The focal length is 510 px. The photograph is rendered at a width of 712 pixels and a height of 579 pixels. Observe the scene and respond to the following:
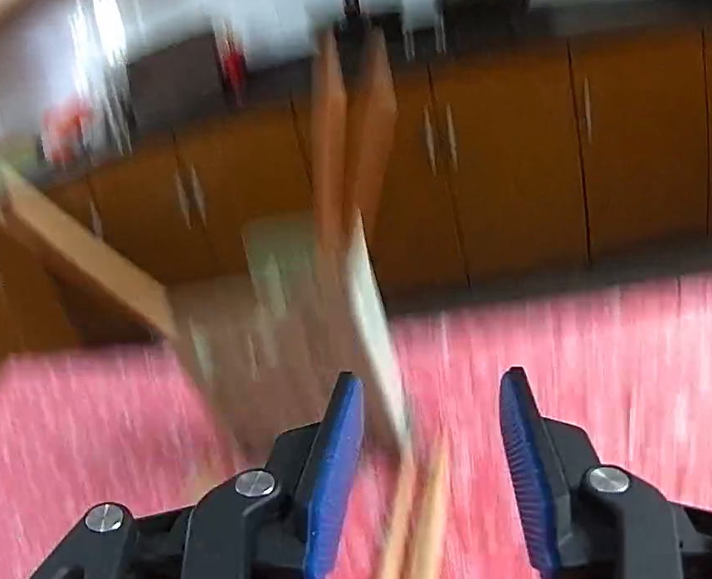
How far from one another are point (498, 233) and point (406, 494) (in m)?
1.239

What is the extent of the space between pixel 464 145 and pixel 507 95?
0.182 meters

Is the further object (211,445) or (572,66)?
(572,66)

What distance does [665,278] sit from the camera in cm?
136.1

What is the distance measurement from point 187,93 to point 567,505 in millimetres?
2046

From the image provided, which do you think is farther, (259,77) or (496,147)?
(259,77)

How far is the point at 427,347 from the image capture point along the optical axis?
0.430 meters

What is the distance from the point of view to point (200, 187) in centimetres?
147.9

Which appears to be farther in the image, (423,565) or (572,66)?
(572,66)

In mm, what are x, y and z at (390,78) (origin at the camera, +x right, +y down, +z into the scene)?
(79, -546, 1253)

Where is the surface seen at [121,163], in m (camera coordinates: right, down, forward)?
(-0.754, -0.380, 1.472)

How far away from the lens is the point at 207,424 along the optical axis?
16.53 inches

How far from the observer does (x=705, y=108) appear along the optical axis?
1146 mm

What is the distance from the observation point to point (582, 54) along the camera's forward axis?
1.145m

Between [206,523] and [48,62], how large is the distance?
2.546m

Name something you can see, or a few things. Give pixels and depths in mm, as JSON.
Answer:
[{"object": "holder", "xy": [284, 331], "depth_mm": 286}]

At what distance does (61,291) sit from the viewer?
1782 millimetres

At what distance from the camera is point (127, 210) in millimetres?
1553
